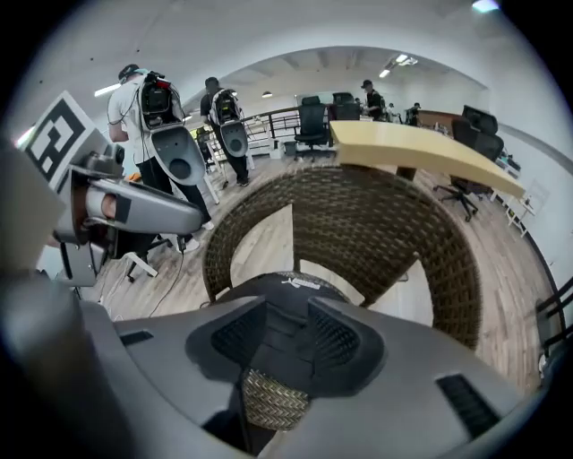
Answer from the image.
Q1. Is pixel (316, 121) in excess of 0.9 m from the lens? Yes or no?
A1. Yes.

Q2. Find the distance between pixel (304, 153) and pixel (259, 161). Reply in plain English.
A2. 1.05 m

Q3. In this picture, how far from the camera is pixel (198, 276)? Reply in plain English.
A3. 0.95 m, roughly.

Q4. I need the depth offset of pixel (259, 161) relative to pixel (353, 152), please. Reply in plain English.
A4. Depth difference is 2.63 m.

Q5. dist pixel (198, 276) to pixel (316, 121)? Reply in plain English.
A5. Straight line: 3.00 m.

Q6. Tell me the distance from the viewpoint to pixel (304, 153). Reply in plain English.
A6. Its depth is about 2.80 m.

